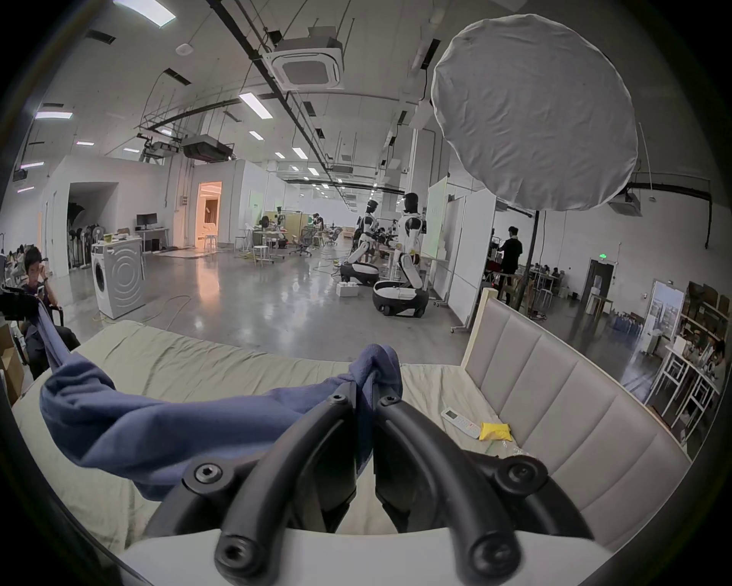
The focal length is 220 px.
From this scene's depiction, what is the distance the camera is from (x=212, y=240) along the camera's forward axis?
553.1cm

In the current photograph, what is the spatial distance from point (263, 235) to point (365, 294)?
3768 mm

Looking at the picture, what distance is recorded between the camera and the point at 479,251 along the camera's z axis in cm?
236.6

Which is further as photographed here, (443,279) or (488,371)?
(443,279)

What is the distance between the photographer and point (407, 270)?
2.74 m

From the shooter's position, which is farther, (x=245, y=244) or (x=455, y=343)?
(x=245, y=244)

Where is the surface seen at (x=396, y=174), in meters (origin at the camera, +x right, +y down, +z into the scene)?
(1.021, -4.031, 6.612)

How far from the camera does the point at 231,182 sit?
17.670 ft

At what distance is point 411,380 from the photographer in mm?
816

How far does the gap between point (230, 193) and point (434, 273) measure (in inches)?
252.03

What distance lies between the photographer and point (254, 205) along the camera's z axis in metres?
6.13

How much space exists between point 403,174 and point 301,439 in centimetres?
779.3

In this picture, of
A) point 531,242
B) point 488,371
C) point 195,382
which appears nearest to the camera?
point 195,382

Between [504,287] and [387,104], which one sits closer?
[504,287]

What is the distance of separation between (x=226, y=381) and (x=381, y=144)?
25.795 ft

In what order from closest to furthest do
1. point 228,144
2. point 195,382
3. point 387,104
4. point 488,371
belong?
point 195,382 < point 488,371 < point 387,104 < point 228,144

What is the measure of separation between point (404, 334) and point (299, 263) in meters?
3.89

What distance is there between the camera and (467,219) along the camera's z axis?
2.76 m

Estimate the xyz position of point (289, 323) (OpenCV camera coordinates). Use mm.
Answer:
(-835, 325, 2239)

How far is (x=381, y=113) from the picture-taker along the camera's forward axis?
16.279ft

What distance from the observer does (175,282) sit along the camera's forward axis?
9.312 feet

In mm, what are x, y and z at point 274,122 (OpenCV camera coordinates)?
(-2805, -5224, 4889)

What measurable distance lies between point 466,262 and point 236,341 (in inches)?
114.09
